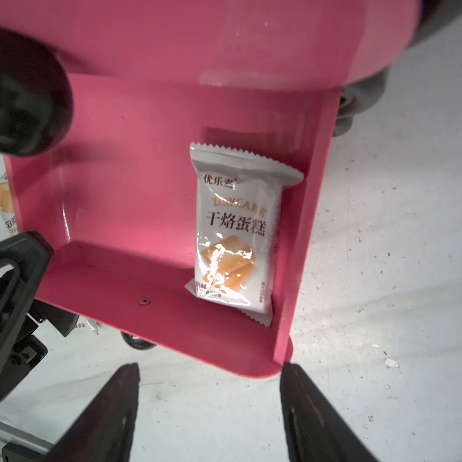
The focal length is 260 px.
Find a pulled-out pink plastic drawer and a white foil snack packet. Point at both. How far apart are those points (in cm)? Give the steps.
Pulled-out pink plastic drawer: at (105, 195), depth ~ 18.0 cm
White foil snack packet: at (243, 180), depth ~ 12.9 cm
Difference across the image ~ 9.0 cm
Depth difference = 18.0 - 12.9 = 5.1 cm
Distance = sqrt(difference across the image**2 + depth difference**2) = sqrt(9.0**2 + 5.1**2) = 10.3 cm
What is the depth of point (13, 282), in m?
0.114
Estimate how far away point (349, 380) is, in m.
0.202
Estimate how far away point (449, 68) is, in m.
0.153
